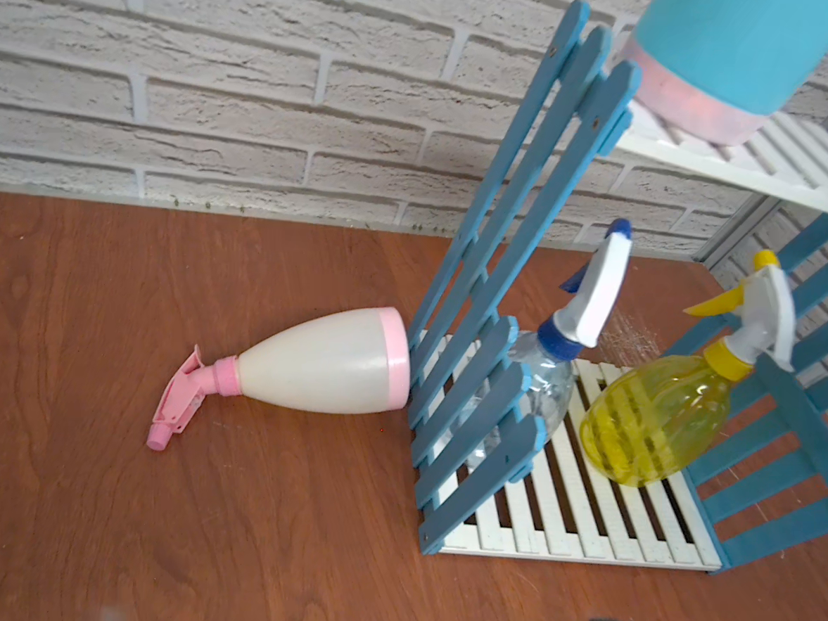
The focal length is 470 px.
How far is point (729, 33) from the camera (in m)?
0.216
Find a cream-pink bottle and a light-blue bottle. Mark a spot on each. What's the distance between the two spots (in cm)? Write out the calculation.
Cream-pink bottle: pixel (330, 365), depth ~ 37.4 cm
Light-blue bottle: pixel (757, 4), depth ~ 20.8 cm
Difference across the image ~ 24.8 cm
Depth difference = 37.4 - 20.8 = 16.6 cm
Straight-line distance = sqrt(difference across the image**2 + depth difference**2) = sqrt(24.8**2 + 16.6**2) = 29.8 cm
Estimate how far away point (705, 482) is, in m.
0.497
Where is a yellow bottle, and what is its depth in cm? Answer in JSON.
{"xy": [658, 415], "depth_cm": 40.5}
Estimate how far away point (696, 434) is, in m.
0.397
